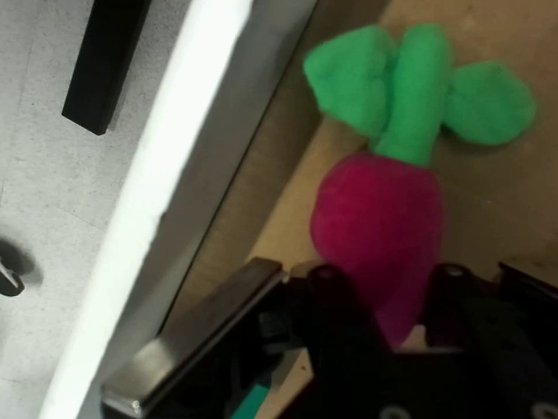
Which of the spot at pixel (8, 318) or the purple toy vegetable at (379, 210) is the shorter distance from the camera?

purple toy vegetable at (379, 210)

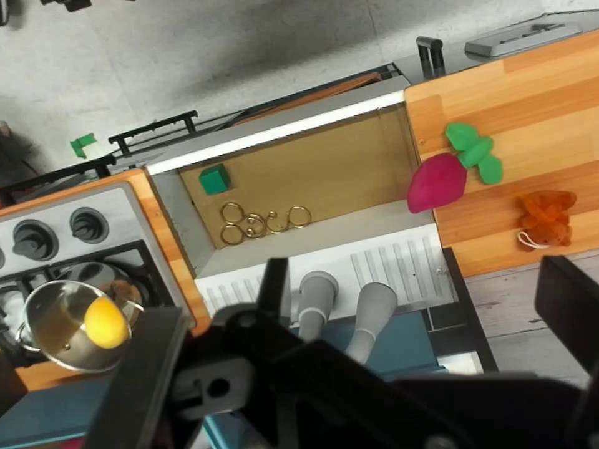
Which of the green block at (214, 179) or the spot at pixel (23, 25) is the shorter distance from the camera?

green block at (214, 179)

